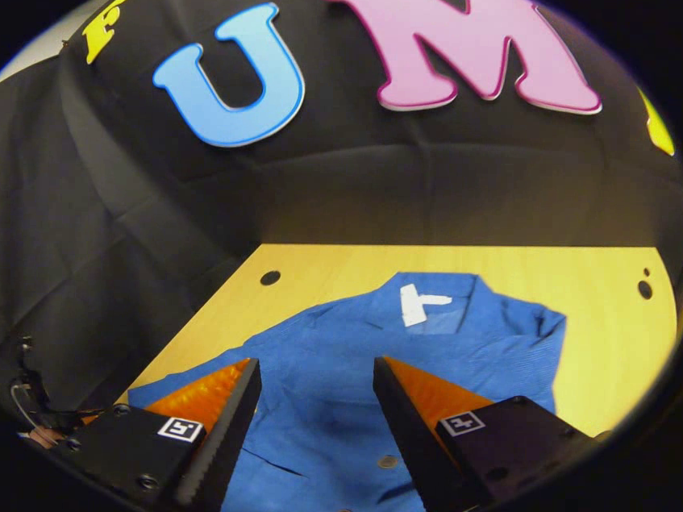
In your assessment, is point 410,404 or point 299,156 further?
point 299,156

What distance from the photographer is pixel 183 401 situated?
8.0 centimetres

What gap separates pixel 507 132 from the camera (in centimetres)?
28.6

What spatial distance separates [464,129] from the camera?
31.6cm

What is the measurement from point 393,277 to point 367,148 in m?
0.27

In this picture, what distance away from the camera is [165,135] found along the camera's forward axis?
1.458ft

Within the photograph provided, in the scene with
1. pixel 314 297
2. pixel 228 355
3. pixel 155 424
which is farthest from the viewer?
pixel 314 297

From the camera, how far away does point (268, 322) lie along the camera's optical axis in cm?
47.5

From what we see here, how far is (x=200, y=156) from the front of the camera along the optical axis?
0.49 meters

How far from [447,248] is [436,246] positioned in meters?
0.03

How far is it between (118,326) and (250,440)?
2.652 feet

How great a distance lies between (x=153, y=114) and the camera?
0.39 meters

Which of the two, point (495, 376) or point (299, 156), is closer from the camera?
point (495, 376)

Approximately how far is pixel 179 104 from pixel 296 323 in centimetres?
56.6

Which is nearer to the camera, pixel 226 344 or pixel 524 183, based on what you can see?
pixel 524 183

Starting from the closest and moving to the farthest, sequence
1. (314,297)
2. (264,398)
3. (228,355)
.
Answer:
(264,398) < (228,355) < (314,297)

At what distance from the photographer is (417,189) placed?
44.2 centimetres

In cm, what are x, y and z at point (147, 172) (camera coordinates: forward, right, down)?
(56.9, -56.6, -28.7)

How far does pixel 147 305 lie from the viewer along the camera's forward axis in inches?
25.99

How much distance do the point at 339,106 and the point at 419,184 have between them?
0.20 metres

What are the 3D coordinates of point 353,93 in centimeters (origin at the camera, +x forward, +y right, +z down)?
(32.6, 2.8, -28.2)

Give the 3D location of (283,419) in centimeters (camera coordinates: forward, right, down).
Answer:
(27.6, -6.9, 25.0)

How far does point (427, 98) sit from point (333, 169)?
232 mm
